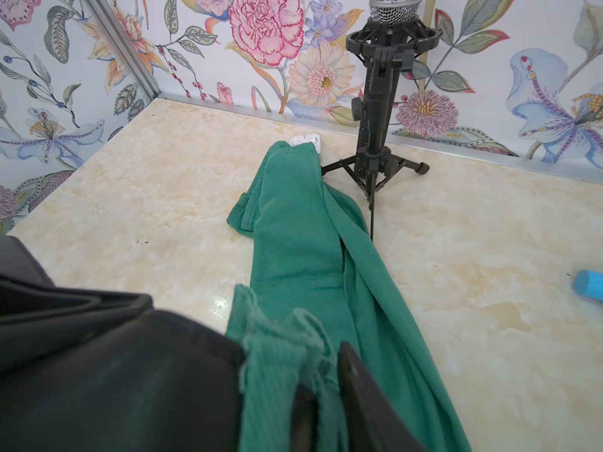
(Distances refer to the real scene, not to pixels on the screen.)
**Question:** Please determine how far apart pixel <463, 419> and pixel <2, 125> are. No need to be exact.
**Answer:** 88 cm.

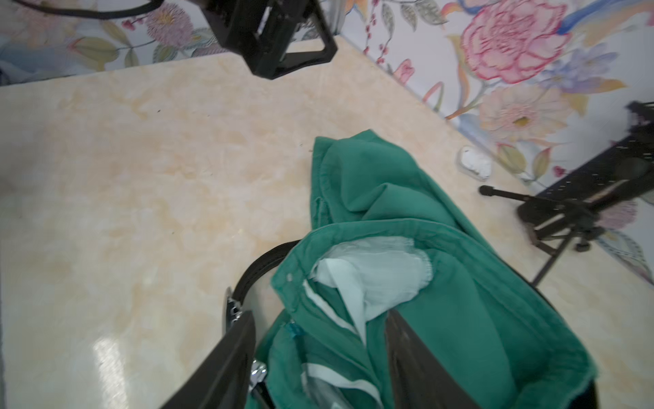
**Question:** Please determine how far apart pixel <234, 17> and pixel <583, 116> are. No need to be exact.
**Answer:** 54 cm.

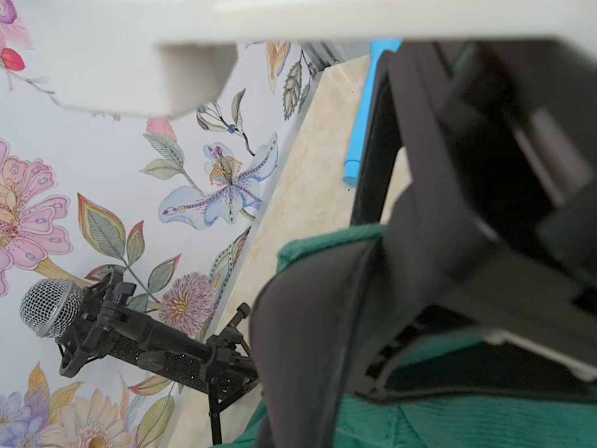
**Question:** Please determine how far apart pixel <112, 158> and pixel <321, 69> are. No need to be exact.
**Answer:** 41 cm.

